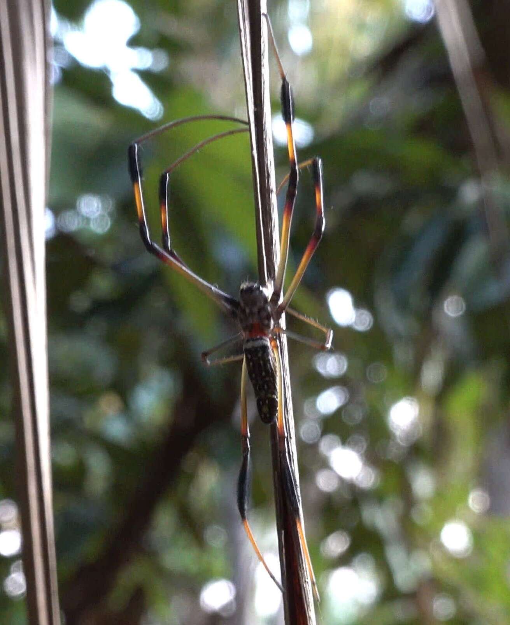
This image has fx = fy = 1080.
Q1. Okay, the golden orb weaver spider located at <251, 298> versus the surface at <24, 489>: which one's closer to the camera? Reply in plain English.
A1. Closer: the surface at <24, 489>

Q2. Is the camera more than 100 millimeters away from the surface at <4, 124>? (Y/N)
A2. Y

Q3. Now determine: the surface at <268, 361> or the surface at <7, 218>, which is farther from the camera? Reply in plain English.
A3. That's the surface at <268, 361>.

